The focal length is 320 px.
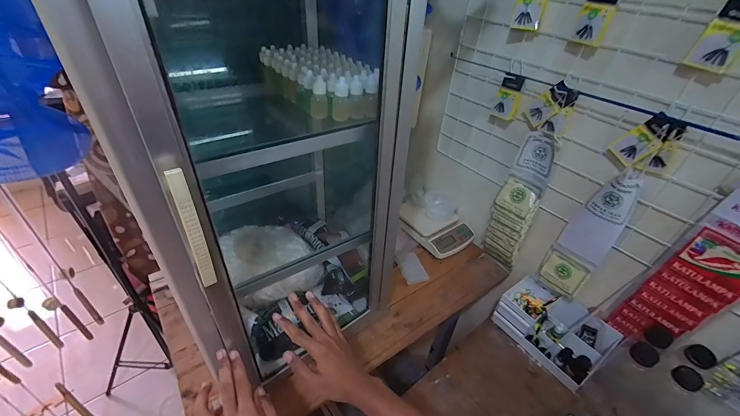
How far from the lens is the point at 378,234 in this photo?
22.01 inches

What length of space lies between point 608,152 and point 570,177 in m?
0.096

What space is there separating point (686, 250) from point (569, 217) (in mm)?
203

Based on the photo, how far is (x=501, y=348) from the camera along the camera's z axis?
2.604ft

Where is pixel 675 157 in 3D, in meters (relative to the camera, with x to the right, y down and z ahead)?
(0.526, -0.087, 0.559)

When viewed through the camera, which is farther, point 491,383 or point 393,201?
point 491,383

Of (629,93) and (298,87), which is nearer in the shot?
(298,87)

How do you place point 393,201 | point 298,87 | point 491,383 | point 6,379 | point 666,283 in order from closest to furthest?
point 298,87 < point 393,201 < point 666,283 < point 491,383 < point 6,379

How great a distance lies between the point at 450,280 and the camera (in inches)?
33.22

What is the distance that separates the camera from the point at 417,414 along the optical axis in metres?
0.448

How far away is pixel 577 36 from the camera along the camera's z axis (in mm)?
595

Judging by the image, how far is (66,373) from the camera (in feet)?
4.177

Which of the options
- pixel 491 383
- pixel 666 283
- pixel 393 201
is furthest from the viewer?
pixel 491 383

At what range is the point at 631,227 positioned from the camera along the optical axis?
64.2 cm

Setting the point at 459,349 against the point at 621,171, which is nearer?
the point at 621,171

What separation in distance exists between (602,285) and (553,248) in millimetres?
120

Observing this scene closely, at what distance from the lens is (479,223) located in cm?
93.5

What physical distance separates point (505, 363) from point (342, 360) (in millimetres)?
477

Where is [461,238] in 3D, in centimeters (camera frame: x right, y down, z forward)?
(25.8, 8.6, 91.8)

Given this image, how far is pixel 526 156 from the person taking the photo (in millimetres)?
759

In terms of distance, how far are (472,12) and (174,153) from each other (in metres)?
0.735

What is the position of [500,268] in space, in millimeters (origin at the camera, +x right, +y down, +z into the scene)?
(355, 164, 885)

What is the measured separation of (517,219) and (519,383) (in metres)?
0.370
